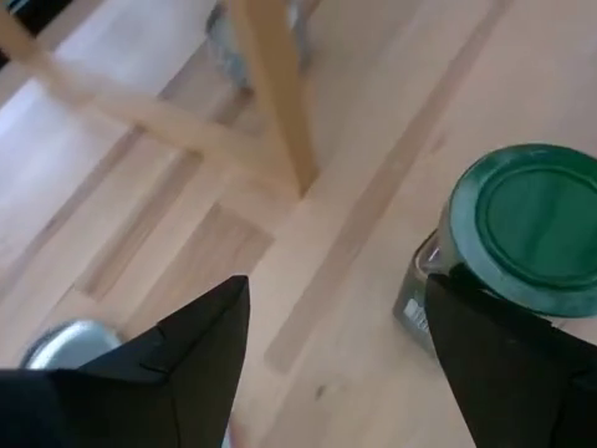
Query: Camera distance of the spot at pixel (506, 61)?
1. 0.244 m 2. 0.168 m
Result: 1
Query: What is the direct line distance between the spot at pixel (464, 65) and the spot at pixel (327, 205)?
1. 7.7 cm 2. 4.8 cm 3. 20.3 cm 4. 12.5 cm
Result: 4
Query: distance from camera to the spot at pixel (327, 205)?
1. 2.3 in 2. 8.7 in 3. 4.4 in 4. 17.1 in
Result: 2
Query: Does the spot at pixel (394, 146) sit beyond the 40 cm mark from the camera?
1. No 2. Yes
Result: 1
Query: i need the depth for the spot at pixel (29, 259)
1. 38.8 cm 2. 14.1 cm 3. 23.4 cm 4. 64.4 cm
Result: 3
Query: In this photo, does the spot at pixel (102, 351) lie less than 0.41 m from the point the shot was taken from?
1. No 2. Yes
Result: 2
